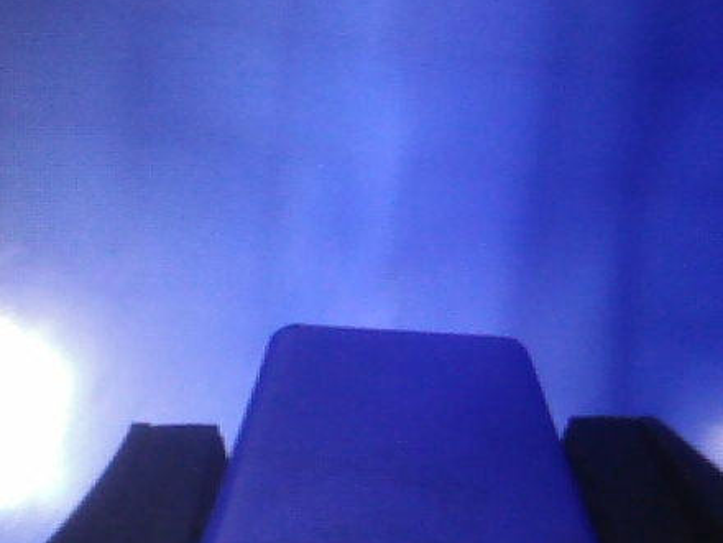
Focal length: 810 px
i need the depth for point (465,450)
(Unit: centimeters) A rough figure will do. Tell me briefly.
The camera sees point (465,450) at a depth of 10 centimeters.

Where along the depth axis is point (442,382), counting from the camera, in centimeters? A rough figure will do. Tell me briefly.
The camera is separated from point (442,382) by 11 centimeters.

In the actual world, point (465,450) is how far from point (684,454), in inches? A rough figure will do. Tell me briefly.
The distance of point (465,450) from point (684,454) is about 1 inch.

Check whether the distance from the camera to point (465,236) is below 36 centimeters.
yes

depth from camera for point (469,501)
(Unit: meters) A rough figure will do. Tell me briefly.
The estimated depth of point (469,501) from the camera is 0.09 meters.

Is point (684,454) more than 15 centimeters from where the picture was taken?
no

